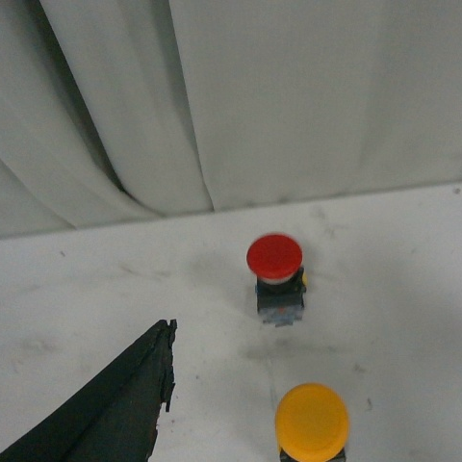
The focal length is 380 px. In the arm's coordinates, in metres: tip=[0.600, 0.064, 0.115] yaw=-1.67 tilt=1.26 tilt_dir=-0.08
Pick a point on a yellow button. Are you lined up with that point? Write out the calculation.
Yellow button: pixel (312, 419)
Where the gripper would land if lowered straight down: (313, 441)
Offset right in the image ≈ 0.000 m
Offset up in the image ≈ 0.010 m
Image right, in the arm's axes = (cos(yaw), sin(yaw)) = (cos(-1.67), sin(-1.67)) = (-0.099, -0.995)
Image up, in the arm's axes = (-sin(yaw), cos(yaw)) = (0.995, -0.099)
Move = offset right * image right + offset up * image up = 0.000 * (-0.099, -0.995) + 0.010 * (0.995, -0.099) = (0.010, -0.001) m
Target = tip + move = (0.600, 0.064) + (0.010, -0.001) = (0.610, 0.063) m
Distance to move = sqrt(0.010^2 + (-0.001)^2) = 0.010 m
Lined up (within 0.02 m)? 0.010 < 0.02, so yes
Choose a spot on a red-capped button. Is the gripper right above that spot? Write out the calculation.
Red-capped button: pixel (275, 255)
Where the gripper would land if lowered straight down: (313, 441)
Offset right in the image ≈ -0.021 m
Offset up in the image ≈ 0.116 m
Image right, in the arm's axes = (cos(yaw), sin(yaw)) = (cos(-1.67), sin(-1.67)) = (-0.099, -0.995)
Image up, in the arm's axes = (-sin(yaw), cos(yaw)) = (0.995, -0.099)
Move = offset right * image right + offset up * image up = -0.021 * (-0.099, -0.995) + 0.116 * (0.995, -0.099) = (0.117, 0.009) m
Target = tip + move = (0.600, 0.064) + (0.117, 0.009) = (0.717, 0.073) m
Distance to move = sqrt(0.117^2 + 0.009^2) = 0.117 m
Lined up (within 0.02 m)? 0.117 >= 0.02, so no
